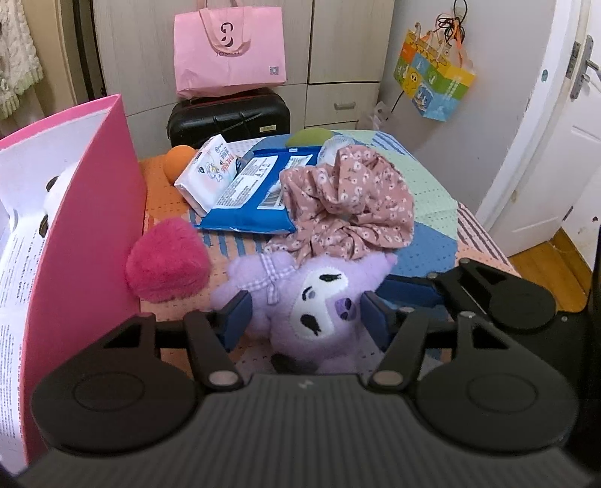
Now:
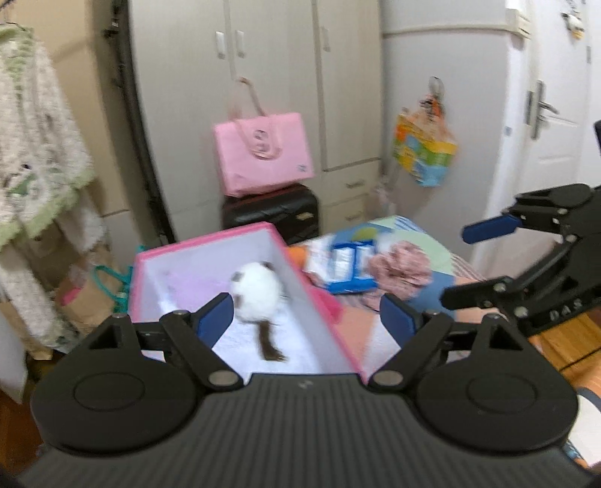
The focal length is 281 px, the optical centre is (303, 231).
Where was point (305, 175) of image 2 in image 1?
[275, 79]
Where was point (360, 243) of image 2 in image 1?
[299, 151]
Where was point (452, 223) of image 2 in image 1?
[456, 169]
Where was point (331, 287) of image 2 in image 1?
[206, 218]
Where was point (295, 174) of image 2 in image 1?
[263, 77]
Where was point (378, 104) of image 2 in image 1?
[386, 20]
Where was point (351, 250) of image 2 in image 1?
[275, 159]
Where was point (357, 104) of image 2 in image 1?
[360, 14]
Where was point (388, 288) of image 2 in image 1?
[314, 240]
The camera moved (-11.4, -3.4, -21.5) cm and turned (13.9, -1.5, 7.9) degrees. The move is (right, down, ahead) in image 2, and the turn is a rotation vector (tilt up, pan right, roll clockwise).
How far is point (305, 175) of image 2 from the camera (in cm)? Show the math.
Same point in image 1: (275, 79)
Lens distortion: too large to triangulate
Depth: about 103.2 cm
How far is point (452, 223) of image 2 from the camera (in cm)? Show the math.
Same point in image 1: (456, 169)
Lens distortion: too large to triangulate
Depth: about 107.3 cm
